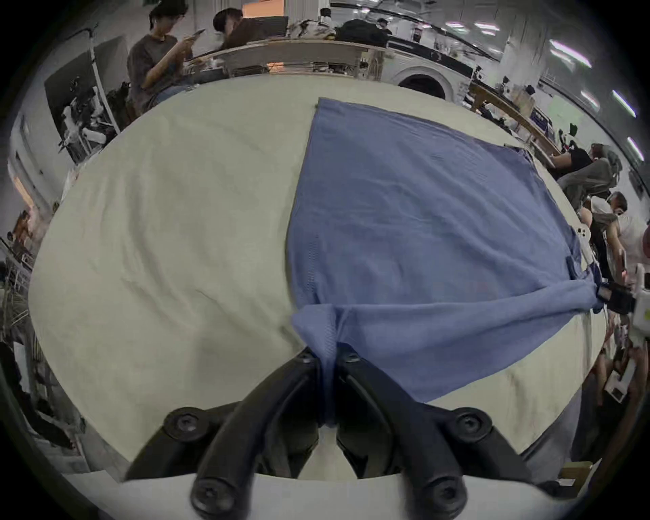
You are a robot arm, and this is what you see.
1. Could you check if the surface at (391, 120) is closer to the camera than 20 cm?
no
2. Could you check if the surface at (185, 158) is closer to the camera than 10 cm?
no
3. Could you check if the surface at (405, 154) is closer to the camera than 12 cm?
no
4. Could you check if the surface at (187, 181) is closer to the camera than 7 cm?
no
5. Could you check if the surface at (182, 164) is closer to the camera than 10 cm?
no
6. Could you check if the surface at (211, 161) is closer to the camera than 36 cm?
yes
7. Next, the distance between the surface at (391, 120) and the surface at (211, 161). (Unit: cm) Leave out the unit.
29.4
8. Determine the distance from the surface at (182, 164) to the surface at (187, 181). (Unit: cm) Leave out the unit.
4.7
